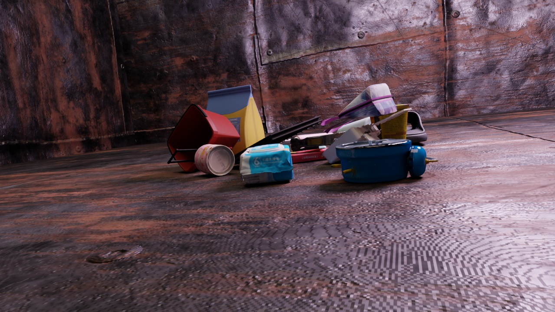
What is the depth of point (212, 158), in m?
0.84
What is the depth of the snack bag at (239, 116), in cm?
111.5
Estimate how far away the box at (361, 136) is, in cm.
86.2
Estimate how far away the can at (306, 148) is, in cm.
113.4
